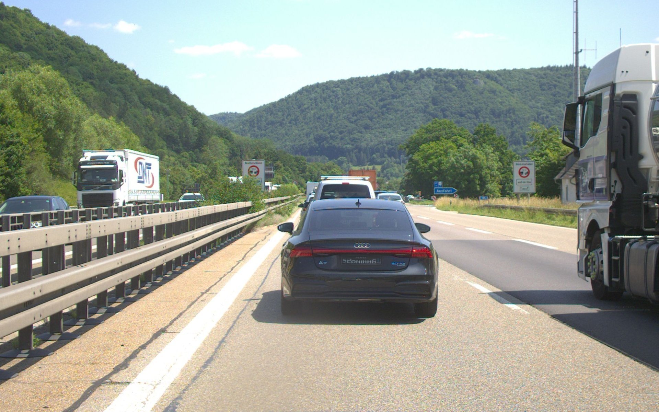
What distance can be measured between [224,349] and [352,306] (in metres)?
2.19

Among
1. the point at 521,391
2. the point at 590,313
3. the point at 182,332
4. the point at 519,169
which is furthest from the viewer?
the point at 519,169

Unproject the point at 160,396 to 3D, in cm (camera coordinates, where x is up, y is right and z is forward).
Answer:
(-143, -123, 868)

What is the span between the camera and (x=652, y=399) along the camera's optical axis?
8.77 meters

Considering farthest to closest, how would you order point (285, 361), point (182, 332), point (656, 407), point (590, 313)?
point (590, 313) → point (182, 332) → point (285, 361) → point (656, 407)

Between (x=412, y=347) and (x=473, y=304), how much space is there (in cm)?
466

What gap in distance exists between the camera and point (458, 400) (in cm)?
851

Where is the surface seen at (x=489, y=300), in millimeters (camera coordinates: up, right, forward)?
(-1378, 2277, 16485)

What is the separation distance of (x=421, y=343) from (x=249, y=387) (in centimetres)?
319

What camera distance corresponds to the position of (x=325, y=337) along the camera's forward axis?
40.2ft

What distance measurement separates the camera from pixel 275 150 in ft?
240

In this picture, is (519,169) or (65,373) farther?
(519,169)

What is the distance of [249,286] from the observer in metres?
18.7

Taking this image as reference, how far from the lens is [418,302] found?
13048 mm

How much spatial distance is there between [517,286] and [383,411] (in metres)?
11.3

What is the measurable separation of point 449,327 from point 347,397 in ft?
15.7

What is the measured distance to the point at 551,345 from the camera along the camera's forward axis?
11778 millimetres

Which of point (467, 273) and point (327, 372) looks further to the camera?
point (467, 273)

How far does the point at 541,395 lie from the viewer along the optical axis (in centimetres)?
879

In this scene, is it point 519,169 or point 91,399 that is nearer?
point 91,399

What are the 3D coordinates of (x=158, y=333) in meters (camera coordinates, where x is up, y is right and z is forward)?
(-1.38, -1.78, 12.43)

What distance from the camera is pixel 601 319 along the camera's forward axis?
46.8 feet

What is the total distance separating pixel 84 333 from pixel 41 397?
398cm
